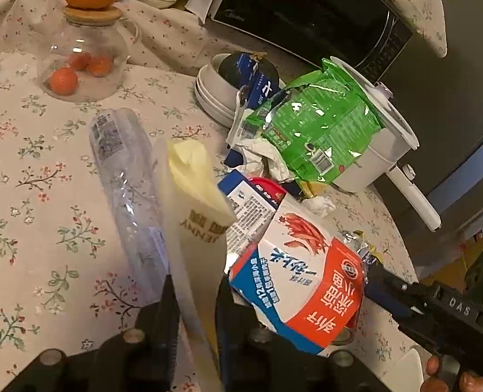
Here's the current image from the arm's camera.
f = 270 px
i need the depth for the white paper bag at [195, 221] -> It's about 8.5 cm away.
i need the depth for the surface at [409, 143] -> It's about 37.4 cm away.
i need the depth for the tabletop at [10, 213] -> It's about 18.0 cm away.
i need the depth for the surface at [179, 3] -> It's about 49.7 cm away.
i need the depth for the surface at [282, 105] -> It's about 36.1 cm away.
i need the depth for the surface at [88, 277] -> It's about 19.4 cm away.
